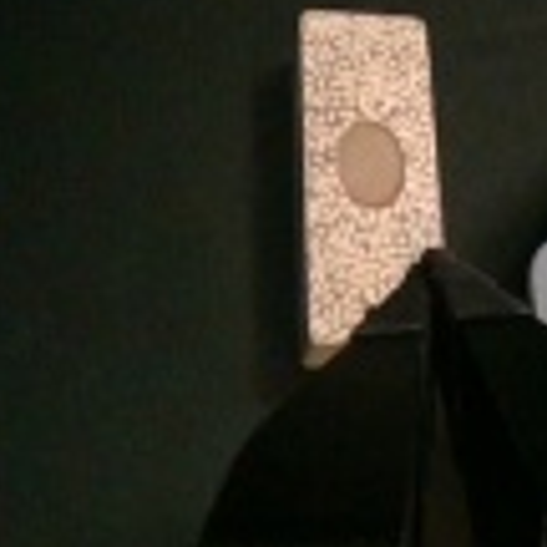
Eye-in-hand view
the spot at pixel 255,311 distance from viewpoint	24.6 cm.
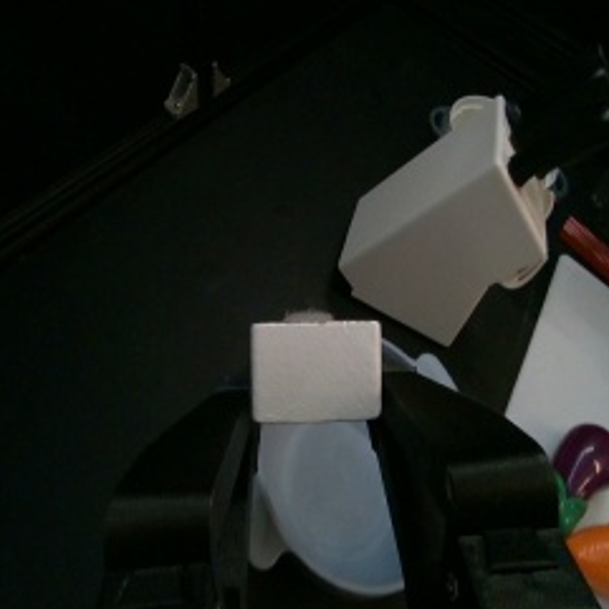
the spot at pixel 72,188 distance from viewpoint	36.8 cm.
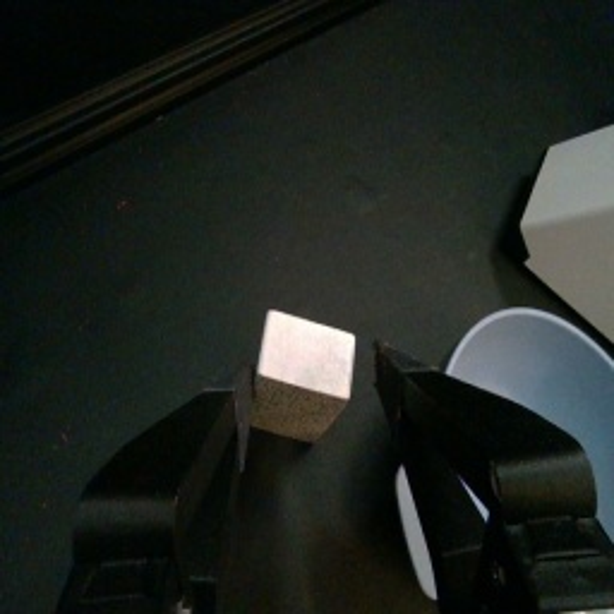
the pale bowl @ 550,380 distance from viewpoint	22.6 cm.
